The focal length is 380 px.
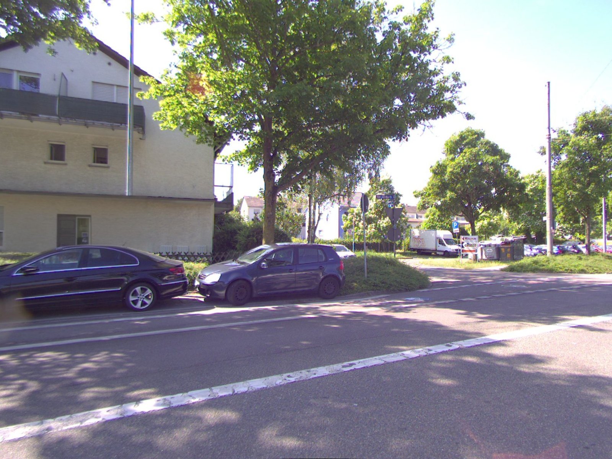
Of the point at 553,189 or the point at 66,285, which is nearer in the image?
the point at 66,285

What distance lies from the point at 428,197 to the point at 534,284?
1544cm

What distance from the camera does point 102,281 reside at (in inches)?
320

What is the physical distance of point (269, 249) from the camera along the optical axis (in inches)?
389

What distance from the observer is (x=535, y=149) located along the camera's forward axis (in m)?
24.8

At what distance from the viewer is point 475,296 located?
379 inches

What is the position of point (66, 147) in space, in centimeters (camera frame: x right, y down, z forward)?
(-1025, -337, 1661)

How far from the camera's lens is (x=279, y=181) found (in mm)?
13365

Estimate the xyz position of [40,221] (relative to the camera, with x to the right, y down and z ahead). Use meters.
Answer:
(-11.14, -0.33, 16.29)

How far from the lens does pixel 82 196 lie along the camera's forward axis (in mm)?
16692

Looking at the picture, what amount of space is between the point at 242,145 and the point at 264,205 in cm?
413

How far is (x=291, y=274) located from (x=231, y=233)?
9.58 m

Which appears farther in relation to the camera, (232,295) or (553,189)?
(553,189)

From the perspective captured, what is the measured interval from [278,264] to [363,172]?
14.3 meters

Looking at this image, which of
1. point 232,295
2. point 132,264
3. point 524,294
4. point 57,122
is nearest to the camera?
point 132,264

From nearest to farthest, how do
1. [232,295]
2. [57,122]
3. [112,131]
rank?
[232,295]
[57,122]
[112,131]

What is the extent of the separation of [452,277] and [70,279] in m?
13.3

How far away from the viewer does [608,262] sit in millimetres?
20374

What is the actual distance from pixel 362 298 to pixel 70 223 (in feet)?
44.4

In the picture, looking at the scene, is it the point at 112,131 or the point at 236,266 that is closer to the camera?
the point at 236,266

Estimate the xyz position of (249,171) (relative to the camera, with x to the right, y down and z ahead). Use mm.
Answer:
(-2456, -2422, 16516)

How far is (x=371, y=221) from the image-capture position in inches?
1697

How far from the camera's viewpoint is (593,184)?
72.0 ft
